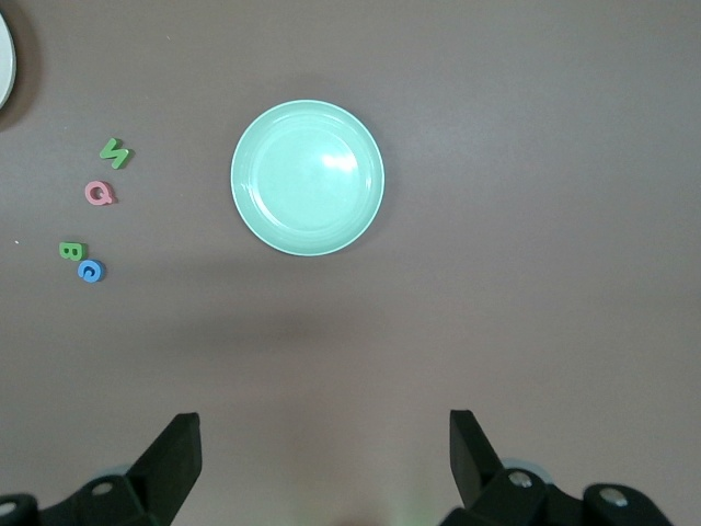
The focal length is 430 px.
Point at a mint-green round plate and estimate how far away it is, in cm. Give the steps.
Pixel: (308, 172)
Edge pixels: (252, 123), (361, 232)
Size in the image = sqrt((361 - 252)**2 + (232 - 123)**2) = 154 px
True size ~ 19.7 cm
Distance from the camera = focal length * true size / size in the image = 430 * 19.7 / 154 = 55.0 cm
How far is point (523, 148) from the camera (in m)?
0.560
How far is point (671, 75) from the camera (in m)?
0.541
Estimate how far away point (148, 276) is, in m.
0.597
